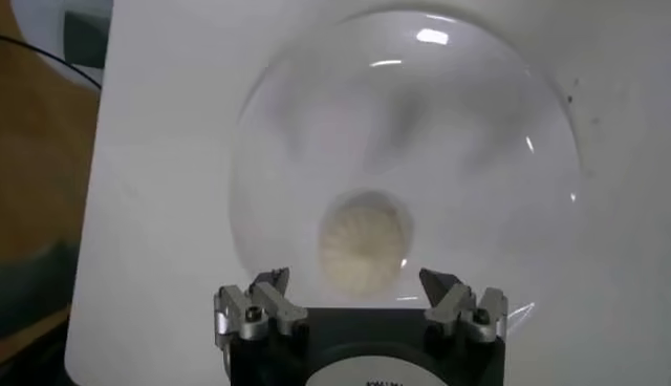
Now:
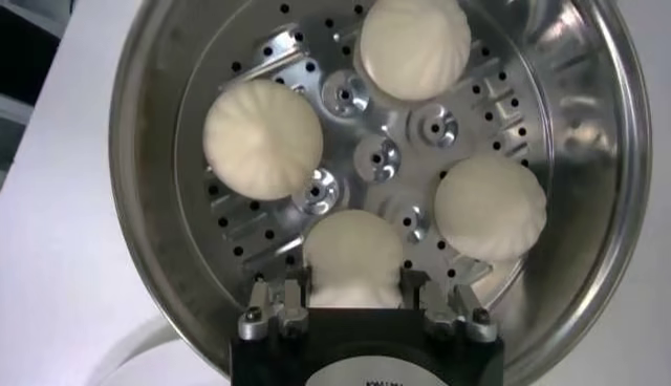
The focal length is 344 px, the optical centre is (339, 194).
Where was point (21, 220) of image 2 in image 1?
out of view
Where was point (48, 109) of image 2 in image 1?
out of view
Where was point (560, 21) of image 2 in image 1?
out of view
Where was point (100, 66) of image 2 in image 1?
out of view
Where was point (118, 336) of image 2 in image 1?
[268, 61]
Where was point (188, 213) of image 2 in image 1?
out of view
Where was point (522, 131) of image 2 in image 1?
out of view
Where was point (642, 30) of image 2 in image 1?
out of view
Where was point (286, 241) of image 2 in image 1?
out of view
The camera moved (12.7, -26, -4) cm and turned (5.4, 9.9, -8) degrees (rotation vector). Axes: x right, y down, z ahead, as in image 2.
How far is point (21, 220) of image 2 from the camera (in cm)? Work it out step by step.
Same point in image 1: out of view, so can't triangulate
Depth ≈ 35.5 cm
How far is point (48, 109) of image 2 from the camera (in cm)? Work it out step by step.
Same point in image 1: out of view, so can't triangulate
Depth ≈ 36.2 cm
